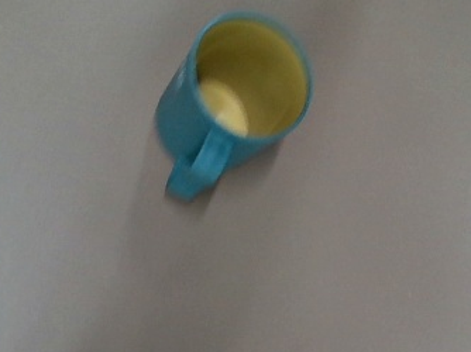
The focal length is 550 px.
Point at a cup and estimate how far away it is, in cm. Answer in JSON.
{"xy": [239, 93], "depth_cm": 40.3}
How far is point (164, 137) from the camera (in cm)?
38.7
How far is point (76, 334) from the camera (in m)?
0.36
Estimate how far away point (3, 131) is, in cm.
35.6
